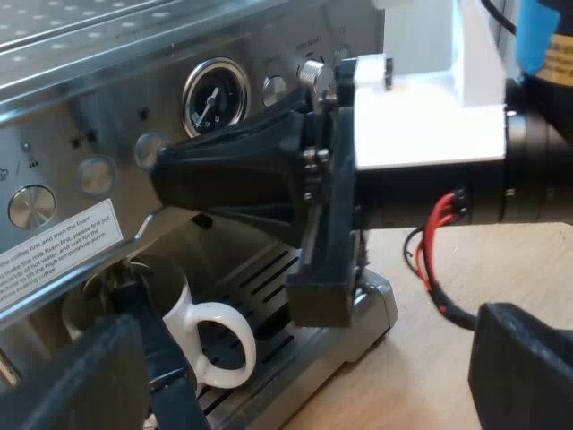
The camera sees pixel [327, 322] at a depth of 17.2 cm.
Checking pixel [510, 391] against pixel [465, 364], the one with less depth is pixel [510, 391].
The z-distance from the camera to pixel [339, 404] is 45.9 cm.
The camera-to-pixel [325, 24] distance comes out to 32.2 cm.
